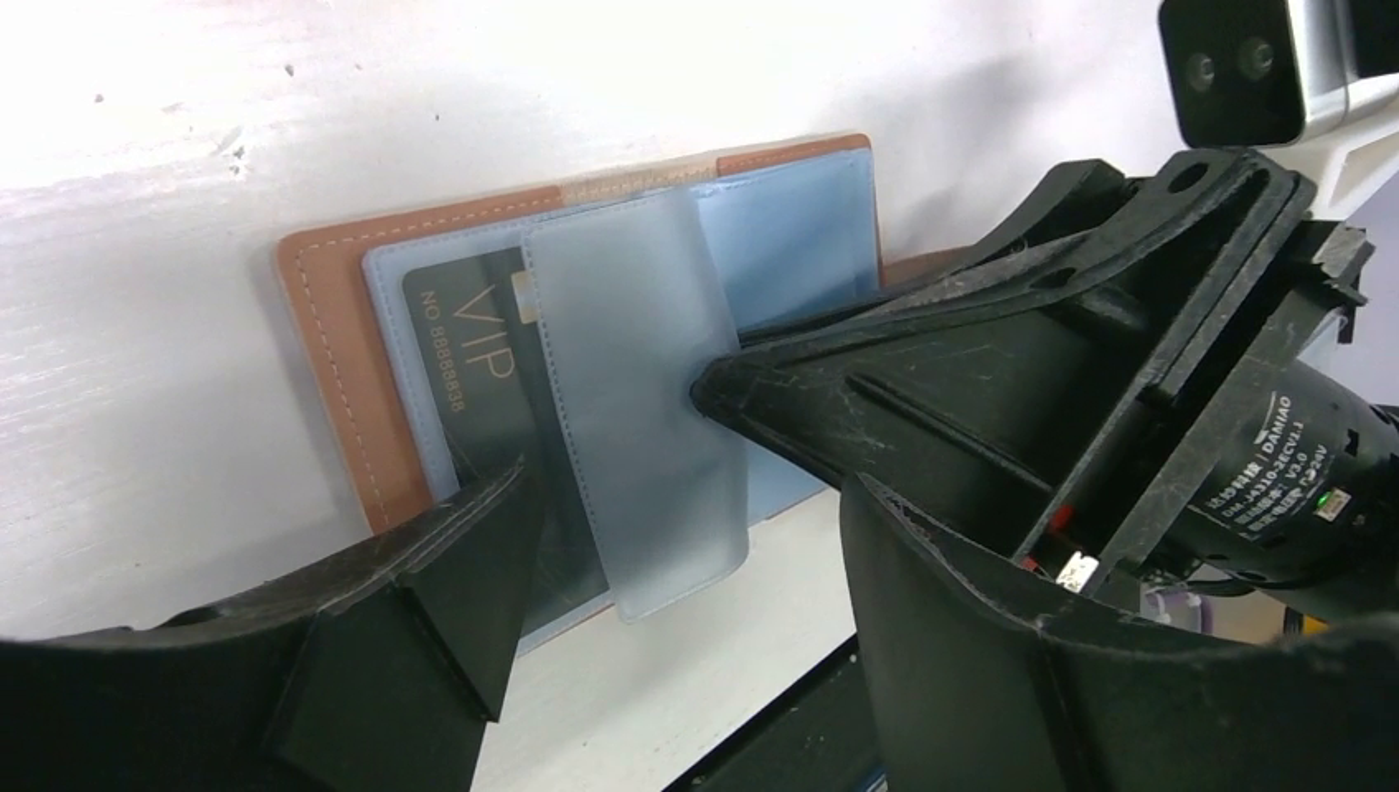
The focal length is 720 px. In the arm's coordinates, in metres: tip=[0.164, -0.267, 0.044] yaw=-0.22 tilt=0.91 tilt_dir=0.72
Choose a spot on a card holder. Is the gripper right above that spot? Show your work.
Card holder: at (629, 289)
Going straight down, the gripper lands at: (617, 454)
Offset right in the image ~ 0.004 m
Offset up in the image ~ 0.040 m
Image right, in the arm's axes = (cos(yaw), sin(yaw)) = (cos(-0.22), sin(-0.22)) = (0.976, -0.218)
Image up, in the arm's axes = (-sin(yaw), cos(yaw)) = (0.218, 0.976)
Move = offset right * image right + offset up * image up = 0.004 * (0.976, -0.218) + 0.040 * (0.218, 0.976) = (0.013, 0.038) m
New position = tip + move = (0.164, -0.267) + (0.013, 0.038) = (0.177, -0.229) m
Length of the move = sqrt(0.013**2 + 0.038**2) = 0.040 m
Lined up (within 0.02 m)? 0.040 >= 0.02, so no
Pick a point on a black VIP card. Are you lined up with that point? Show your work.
Black VIP card: at (479, 347)
Going straight down, the gripper lands at: (617, 454)
Offset right in the image ~ -0.032 m
Offset up in the image ~ 0.029 m
Image right, in the arm's axes = (cos(yaw), sin(yaw)) = (cos(-0.22), sin(-0.22)) = (0.976, -0.218)
Image up, in the arm's axes = (-sin(yaw), cos(yaw)) = (0.218, 0.976)
Move = offset right * image right + offset up * image up = -0.032 * (0.976, -0.218) + 0.029 * (0.218, 0.976) = (-0.025, 0.035) m
New position = tip + move = (0.164, -0.267) + (-0.025, 0.035) = (0.139, -0.232) m
Length of the move = sqrt((-0.025)**2 + 0.035**2) = 0.043 m
Lined up (within 0.02 m)? 0.043 >= 0.02, so no
